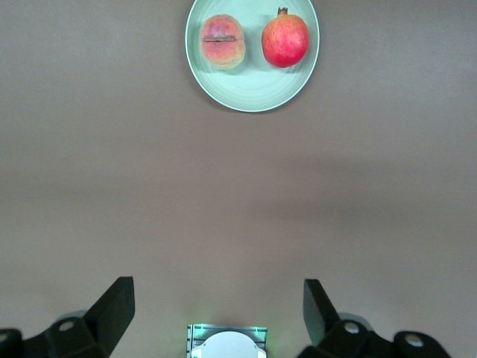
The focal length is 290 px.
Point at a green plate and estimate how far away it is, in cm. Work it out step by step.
Pixel: (257, 86)
Opposite edges: (187, 55), (317, 55)
Size in pixels = 317 − 187 = 130 px
True size ≈ 22.3 cm
Distance = focal length × true size / size in pixels = 290 × 22.3 / 130 = 49.7 cm
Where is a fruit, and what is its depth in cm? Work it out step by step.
Pixel: (285, 37)
Opposite edges: (265, 27), (304, 53)
Size in pixels = √((304 − 265)² + (53 − 27)²) = 47 px
True size ≈ 7.4 cm
Distance = focal length × true size / size in pixels = 290 × 7.4 / 47 = 45.7 cm
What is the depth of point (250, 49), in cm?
50.6
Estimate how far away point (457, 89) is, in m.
0.537
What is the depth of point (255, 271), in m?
0.648
